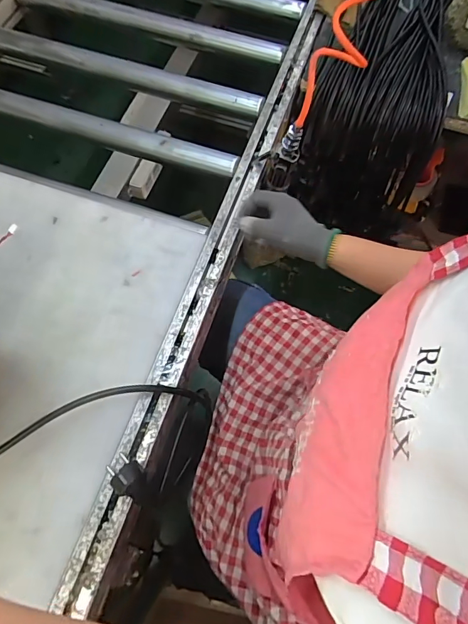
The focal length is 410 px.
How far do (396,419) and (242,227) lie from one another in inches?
14.00

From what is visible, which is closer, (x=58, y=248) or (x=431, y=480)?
(x=431, y=480)

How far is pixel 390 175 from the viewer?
34.41 inches

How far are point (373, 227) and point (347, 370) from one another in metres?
0.744

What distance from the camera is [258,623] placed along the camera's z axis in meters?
0.540

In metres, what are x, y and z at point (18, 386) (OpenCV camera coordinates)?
(-0.272, 0.091, 0.542)

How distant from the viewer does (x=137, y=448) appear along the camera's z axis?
517 mm

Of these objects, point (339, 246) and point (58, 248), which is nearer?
point (339, 246)

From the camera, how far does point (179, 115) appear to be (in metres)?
1.060

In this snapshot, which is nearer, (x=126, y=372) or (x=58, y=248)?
(x=126, y=372)

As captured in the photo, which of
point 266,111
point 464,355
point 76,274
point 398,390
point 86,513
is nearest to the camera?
point 464,355

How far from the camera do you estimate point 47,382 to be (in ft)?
1.778

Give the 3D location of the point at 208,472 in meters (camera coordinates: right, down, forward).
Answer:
(-0.039, 0.255, 0.692)

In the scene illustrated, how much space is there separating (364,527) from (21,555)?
15.90 inches

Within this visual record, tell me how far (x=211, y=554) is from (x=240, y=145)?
952mm

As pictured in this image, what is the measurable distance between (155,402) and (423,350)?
14.05 inches

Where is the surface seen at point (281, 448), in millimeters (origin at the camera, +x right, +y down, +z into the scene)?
(60, 166, 529)

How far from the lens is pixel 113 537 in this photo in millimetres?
478

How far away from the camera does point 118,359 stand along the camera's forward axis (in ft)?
1.788

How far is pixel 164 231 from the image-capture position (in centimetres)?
60.6

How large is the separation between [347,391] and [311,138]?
0.675m

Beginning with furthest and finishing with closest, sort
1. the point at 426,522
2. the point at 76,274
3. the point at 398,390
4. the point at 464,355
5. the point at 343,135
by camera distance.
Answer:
the point at 343,135 > the point at 76,274 > the point at 398,390 > the point at 464,355 > the point at 426,522

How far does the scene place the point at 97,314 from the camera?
22.63 inches
